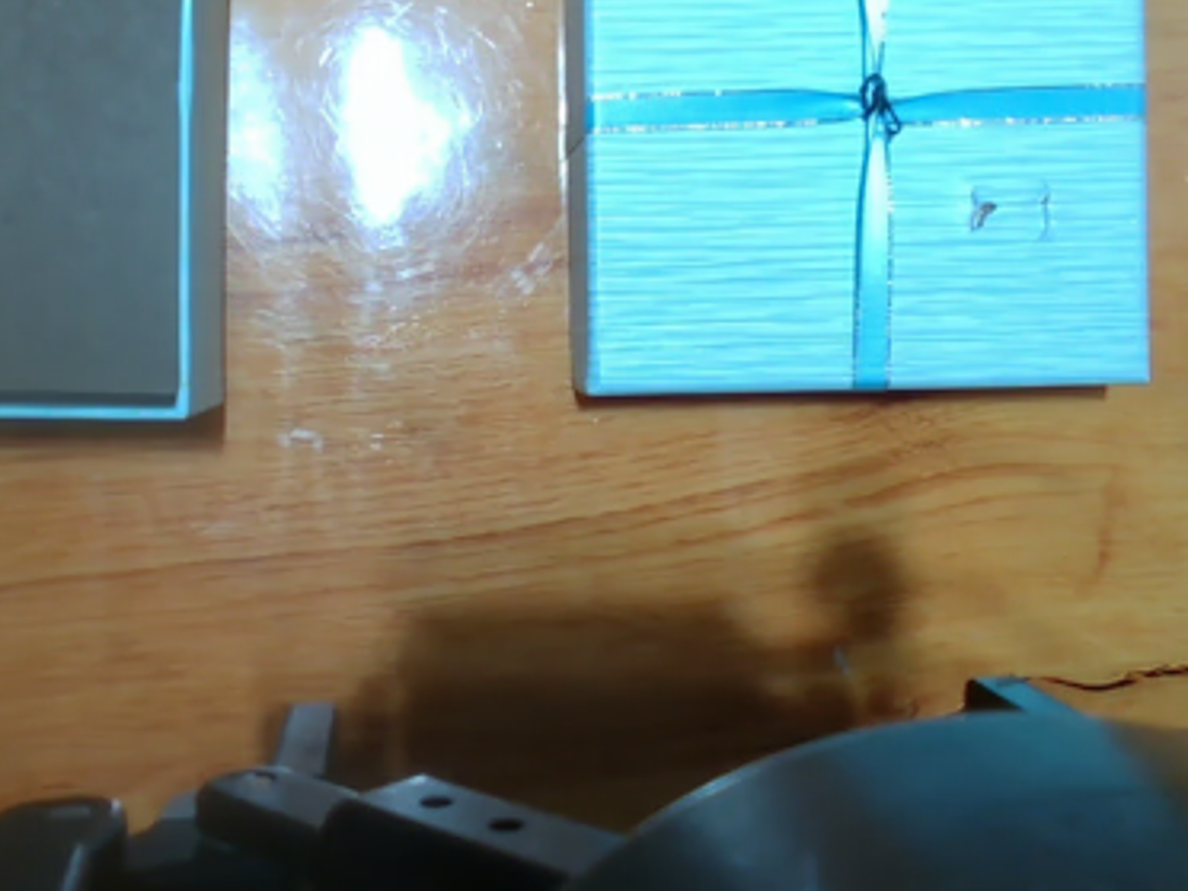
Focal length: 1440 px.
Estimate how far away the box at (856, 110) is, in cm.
38.6
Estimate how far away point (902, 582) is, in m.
0.428
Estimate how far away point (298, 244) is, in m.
0.427
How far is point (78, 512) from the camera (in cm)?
42.9
